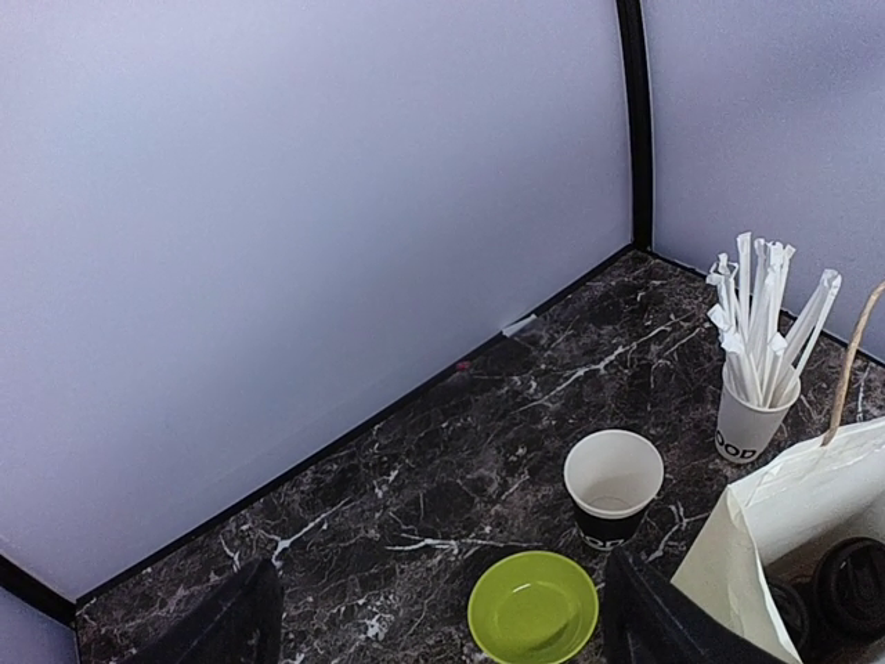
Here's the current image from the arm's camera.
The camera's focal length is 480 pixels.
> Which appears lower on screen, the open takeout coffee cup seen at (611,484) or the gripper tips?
The gripper tips are lower in the picture.
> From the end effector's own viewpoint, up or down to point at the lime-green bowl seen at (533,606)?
Down, toward the lime-green bowl seen at (533,606).
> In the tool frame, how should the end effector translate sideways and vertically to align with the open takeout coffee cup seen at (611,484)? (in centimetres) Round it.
Shift 17 centimetres right and 21 centimetres down.
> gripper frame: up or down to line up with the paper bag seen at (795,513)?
It's down.
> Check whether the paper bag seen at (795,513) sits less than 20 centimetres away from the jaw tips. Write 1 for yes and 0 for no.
0
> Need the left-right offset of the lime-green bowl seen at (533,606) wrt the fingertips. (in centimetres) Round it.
Should be 9 centimetres right.
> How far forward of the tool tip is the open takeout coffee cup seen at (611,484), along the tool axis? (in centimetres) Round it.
That'd be 26 centimetres.
